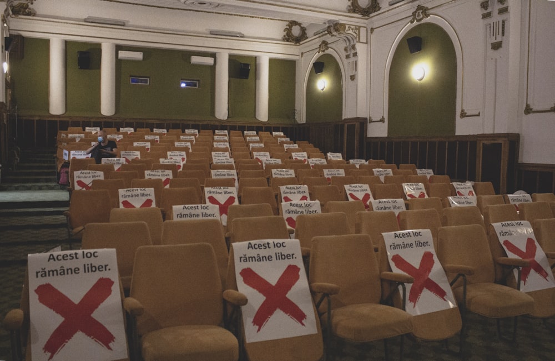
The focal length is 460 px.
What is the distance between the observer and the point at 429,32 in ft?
30.4

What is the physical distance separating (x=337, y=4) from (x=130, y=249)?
9.15 m

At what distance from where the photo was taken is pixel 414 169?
8188 mm

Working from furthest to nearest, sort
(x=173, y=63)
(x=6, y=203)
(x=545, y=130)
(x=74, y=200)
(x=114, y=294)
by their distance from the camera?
1. (x=173, y=63)
2. (x=545, y=130)
3. (x=6, y=203)
4. (x=74, y=200)
5. (x=114, y=294)

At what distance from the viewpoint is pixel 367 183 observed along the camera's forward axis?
6266 millimetres

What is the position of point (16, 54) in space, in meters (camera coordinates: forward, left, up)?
(11.94, 6.76, 3.28)

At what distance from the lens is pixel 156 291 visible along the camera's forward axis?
7.58ft

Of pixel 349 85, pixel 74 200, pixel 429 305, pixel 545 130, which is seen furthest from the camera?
pixel 349 85

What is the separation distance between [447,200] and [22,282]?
4197 millimetres

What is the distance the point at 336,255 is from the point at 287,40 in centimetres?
1241

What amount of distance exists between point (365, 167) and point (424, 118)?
7.91 ft

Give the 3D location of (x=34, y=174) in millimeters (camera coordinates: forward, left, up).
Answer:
(8516, 4497, 108)

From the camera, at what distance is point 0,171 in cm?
790

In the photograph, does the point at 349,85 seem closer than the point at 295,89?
Yes

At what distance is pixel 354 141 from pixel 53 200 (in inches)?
280

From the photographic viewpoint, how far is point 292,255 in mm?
2541

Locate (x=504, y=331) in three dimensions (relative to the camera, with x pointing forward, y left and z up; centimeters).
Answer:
(310, -153, -102)

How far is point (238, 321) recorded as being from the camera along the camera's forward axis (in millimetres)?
2242

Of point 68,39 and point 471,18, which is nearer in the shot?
point 471,18

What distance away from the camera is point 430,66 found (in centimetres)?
929

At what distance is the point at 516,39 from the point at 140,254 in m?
7.27

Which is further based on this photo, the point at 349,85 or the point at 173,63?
the point at 173,63

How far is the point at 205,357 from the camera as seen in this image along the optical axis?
1991 mm
